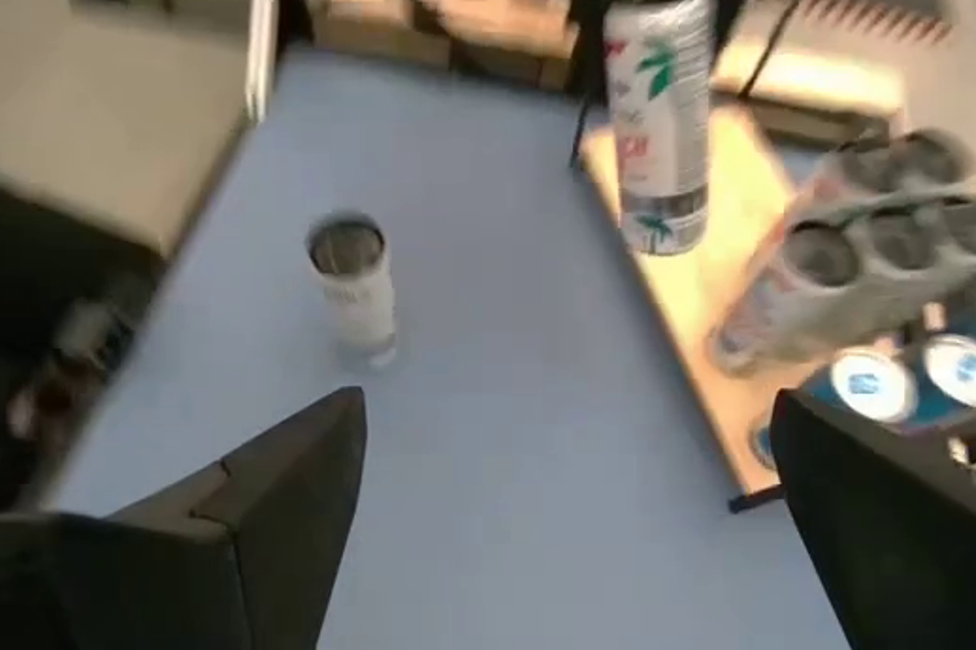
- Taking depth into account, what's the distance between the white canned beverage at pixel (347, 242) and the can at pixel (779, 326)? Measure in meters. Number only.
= 0.316
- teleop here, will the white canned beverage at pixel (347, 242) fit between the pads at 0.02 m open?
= no
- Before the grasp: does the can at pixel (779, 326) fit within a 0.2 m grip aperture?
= yes
